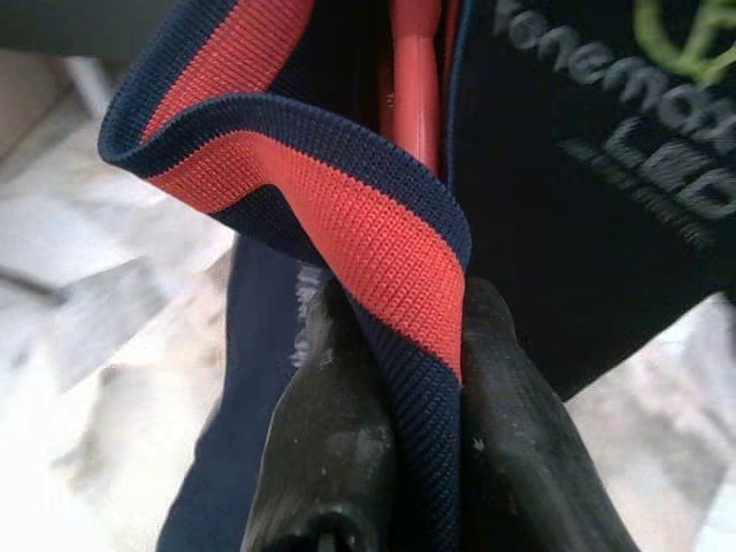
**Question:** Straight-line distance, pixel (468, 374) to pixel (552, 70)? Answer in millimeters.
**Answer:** approx. 365mm

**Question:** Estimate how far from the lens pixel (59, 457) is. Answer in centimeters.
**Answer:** approx. 69.9cm

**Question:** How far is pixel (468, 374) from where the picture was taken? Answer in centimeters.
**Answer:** approx. 6.1cm

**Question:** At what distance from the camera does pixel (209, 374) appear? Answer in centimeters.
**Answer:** approx. 79.0cm

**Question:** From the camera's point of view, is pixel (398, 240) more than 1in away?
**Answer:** yes

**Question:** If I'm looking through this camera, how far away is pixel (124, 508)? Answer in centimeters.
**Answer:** approx. 66.1cm

